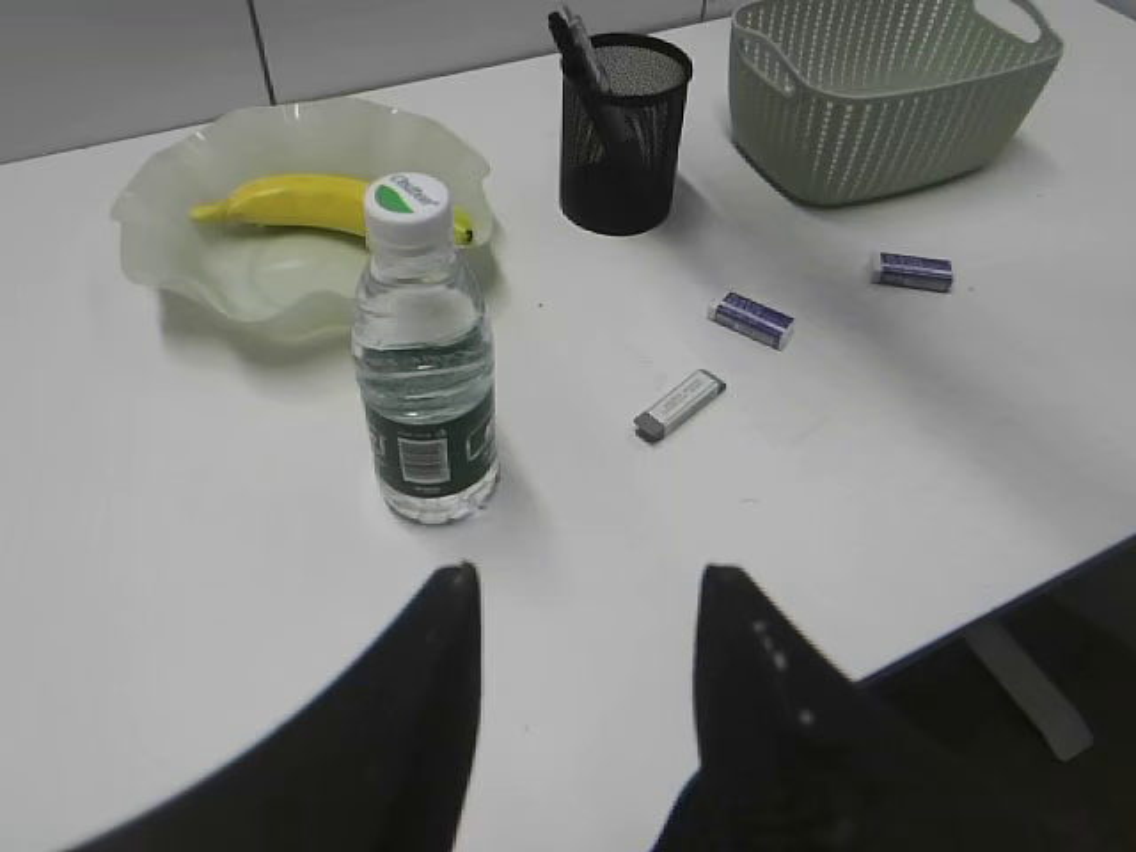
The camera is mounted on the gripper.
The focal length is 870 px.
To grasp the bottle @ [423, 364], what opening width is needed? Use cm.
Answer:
5 centimeters
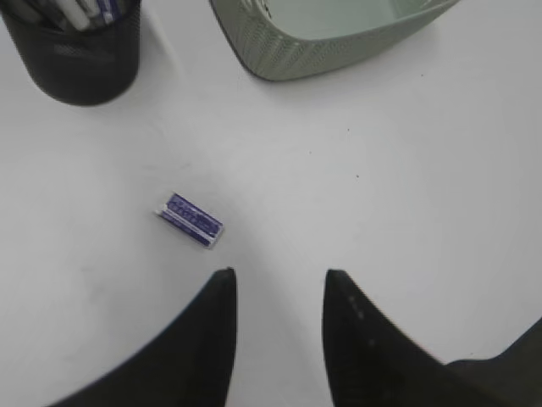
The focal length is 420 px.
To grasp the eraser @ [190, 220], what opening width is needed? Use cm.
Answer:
2 centimeters
